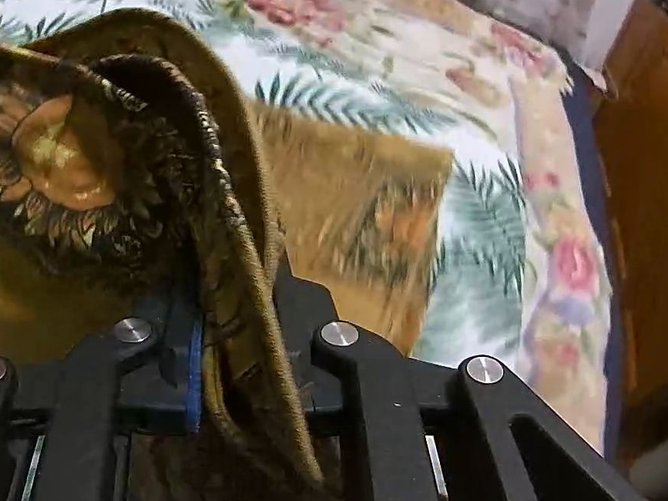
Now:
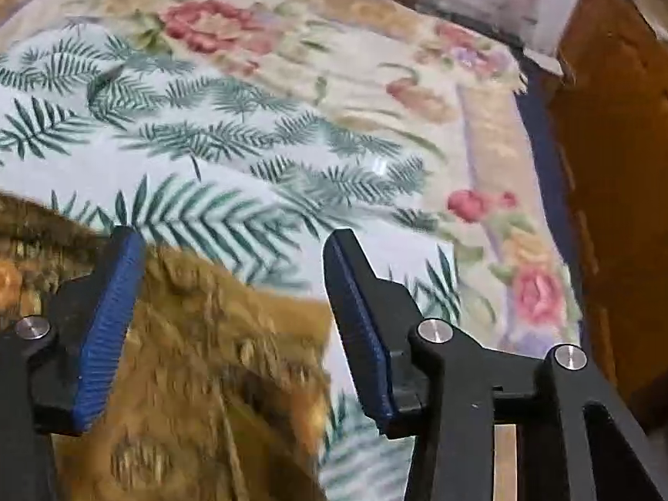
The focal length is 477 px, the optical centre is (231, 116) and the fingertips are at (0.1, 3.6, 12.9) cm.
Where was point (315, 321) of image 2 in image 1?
[442, 155]
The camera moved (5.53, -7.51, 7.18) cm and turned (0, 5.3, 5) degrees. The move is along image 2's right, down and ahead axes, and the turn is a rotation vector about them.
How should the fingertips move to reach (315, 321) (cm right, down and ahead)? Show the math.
Same point in image 1: (442, 155)
Lens distortion: too large to triangulate
Estimated depth ≈ 18.6 cm
Right of the camera ≈ 3.6 cm
Down from the camera ≈ 8.7 cm
From the fingertips = (right, down, depth) − fingertips = (3.6, 8.7, 18.6) − (0.1, 3.6, 12.9) = (3.5, 5.1, 5.7) cm
Between the fingers? no
